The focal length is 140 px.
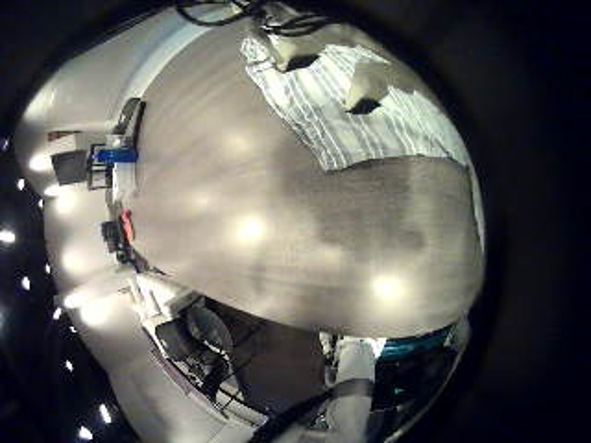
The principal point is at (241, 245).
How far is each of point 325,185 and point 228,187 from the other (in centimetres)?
17.4

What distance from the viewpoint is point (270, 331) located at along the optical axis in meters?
1.347

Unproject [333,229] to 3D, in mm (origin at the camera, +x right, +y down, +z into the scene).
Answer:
(130, -22, 170)

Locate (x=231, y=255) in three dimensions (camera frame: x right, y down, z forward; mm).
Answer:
(-18, 21, 291)

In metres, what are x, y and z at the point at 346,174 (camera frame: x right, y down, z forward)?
(0.141, -0.095, 0.142)

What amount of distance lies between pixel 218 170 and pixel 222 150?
4.3 cm

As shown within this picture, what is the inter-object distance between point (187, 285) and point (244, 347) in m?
1.839

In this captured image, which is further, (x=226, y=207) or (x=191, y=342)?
(x=191, y=342)

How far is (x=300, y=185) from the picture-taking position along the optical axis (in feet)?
0.600

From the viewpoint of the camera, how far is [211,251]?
0.328 metres

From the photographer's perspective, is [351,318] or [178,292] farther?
[178,292]

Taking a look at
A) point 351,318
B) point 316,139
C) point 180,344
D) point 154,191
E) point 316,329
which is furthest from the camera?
point 180,344

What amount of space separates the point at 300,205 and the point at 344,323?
0.212m

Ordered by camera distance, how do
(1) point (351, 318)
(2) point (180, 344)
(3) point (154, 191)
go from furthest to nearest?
(2) point (180, 344)
(3) point (154, 191)
(1) point (351, 318)

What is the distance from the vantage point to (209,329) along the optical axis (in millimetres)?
1119

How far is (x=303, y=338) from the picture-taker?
3.696 ft

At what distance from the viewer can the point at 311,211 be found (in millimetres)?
183

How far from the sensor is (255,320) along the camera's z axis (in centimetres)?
141.2

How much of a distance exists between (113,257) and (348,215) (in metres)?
5.296

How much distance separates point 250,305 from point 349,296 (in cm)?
20.0

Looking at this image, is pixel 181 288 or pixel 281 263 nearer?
pixel 281 263

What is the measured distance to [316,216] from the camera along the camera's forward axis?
180 millimetres

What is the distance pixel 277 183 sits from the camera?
0.202 m
